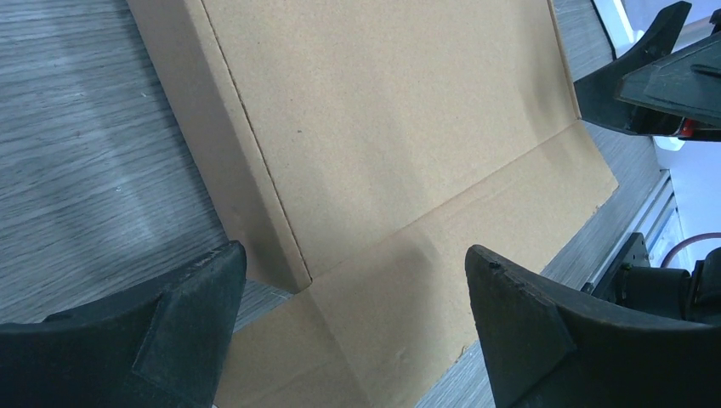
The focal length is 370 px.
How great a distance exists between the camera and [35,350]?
53mm

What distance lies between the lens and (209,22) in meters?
0.116

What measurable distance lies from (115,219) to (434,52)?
0.534 feet

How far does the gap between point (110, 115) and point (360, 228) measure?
0.114 meters

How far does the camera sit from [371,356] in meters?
0.136

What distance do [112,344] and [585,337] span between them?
9.0cm

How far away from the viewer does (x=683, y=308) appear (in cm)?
38.3

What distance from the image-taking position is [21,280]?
0.132 metres

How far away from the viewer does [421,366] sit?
146 mm

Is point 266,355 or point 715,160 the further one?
point 715,160

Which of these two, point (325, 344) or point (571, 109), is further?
point (571, 109)

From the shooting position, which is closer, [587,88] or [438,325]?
[438,325]

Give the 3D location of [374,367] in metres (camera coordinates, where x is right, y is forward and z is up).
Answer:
(0.005, 0.136, -0.060)

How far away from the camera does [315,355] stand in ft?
0.420

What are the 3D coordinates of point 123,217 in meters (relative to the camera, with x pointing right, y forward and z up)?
(-0.099, 0.152, -0.004)

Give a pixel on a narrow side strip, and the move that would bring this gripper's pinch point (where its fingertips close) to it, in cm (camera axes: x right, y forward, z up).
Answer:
[212, 144], offset (-5.4, -0.9, 4.2)

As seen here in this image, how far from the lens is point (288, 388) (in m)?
0.124
